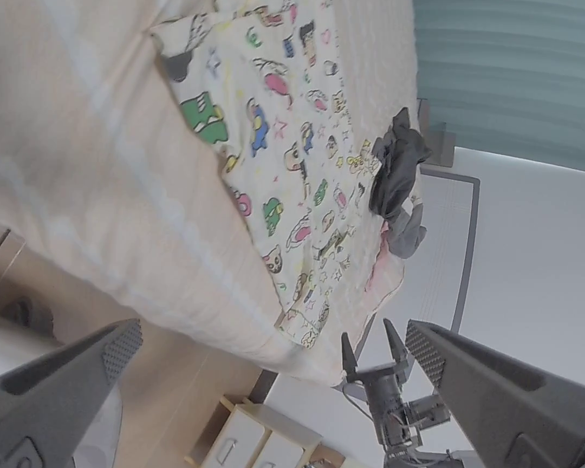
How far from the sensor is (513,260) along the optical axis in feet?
4.526

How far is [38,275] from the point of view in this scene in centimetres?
46.1

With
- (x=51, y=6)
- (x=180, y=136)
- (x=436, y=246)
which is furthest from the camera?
(x=436, y=246)

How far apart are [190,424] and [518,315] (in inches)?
65.34

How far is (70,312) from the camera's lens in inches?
21.16

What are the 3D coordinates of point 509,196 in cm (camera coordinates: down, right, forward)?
(-19.3, 140.4, 155.2)

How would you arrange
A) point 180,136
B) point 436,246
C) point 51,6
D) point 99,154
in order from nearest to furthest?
point 51,6 < point 99,154 < point 180,136 < point 436,246

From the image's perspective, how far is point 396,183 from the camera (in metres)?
0.833

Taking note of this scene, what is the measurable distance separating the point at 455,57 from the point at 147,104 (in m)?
1.822

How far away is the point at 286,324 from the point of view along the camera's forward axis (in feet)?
1.528

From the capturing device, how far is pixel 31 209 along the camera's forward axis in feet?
0.452

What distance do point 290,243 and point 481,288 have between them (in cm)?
143.7

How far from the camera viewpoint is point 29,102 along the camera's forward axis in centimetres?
10.4

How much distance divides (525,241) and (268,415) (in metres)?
1.665

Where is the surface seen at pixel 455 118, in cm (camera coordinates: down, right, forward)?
(-76.1, 115.2, 170.5)

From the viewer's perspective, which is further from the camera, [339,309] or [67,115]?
[339,309]

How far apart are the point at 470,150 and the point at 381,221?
1.340 meters

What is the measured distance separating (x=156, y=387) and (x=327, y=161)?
37.07 inches

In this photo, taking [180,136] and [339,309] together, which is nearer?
[180,136]

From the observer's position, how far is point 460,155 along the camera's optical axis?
183.2cm

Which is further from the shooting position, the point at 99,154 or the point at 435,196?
the point at 435,196

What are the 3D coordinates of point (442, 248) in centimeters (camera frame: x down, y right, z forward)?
(10.1, 85.6, 152.2)

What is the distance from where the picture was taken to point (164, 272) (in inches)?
9.44
